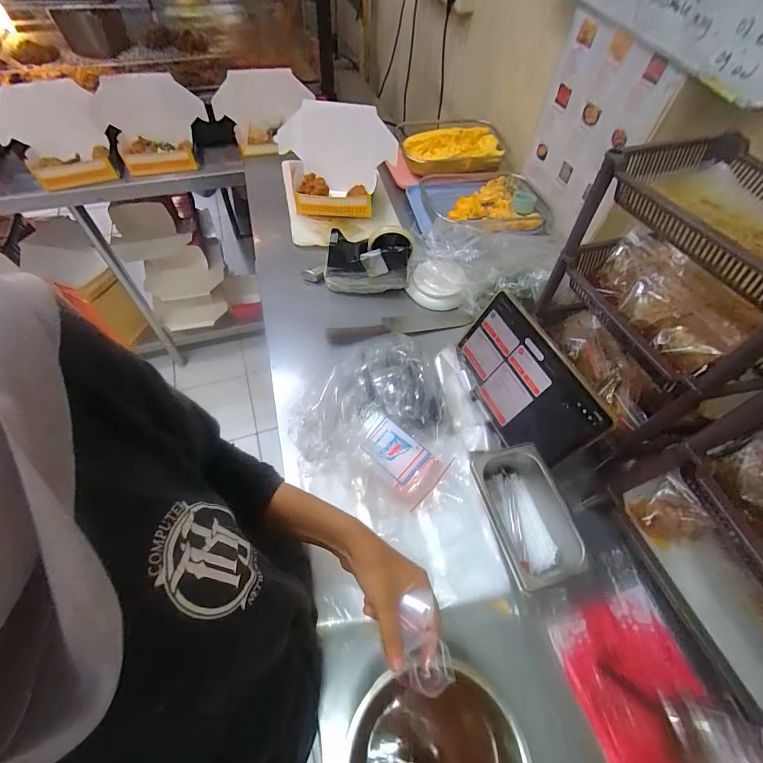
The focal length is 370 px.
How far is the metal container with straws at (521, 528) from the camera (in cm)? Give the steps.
Edge pixels: (503, 449), (557, 584)
Actual size ≈ 19.7 cm
Apparent size = √((557 - 503)² + (584 - 449)²) = 145 px
Depth = focal length × actual size / apparent size = 370 × 19.7 / 145 = 50.3 cm
